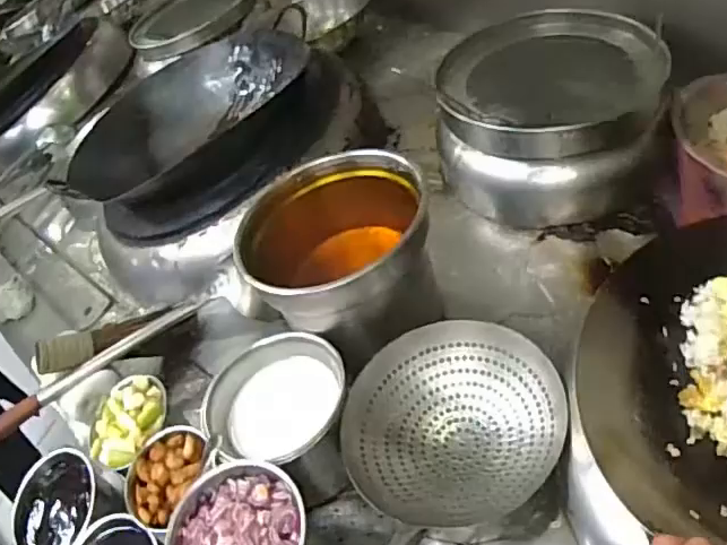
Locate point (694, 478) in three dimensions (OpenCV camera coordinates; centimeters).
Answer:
(29.1, 18.3, 54.9)

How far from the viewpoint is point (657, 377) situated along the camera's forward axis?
2.015 ft

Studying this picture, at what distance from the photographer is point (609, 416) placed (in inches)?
21.28

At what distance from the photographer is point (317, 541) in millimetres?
705

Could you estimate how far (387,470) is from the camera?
0.74m

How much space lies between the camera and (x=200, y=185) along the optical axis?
3.404ft

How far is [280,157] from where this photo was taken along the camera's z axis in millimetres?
1042

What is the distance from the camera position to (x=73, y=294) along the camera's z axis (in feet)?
4.15

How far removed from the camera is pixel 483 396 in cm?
72.7

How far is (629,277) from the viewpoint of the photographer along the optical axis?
0.66 meters

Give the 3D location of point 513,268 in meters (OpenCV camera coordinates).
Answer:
(0.207, -0.005, 0.954)
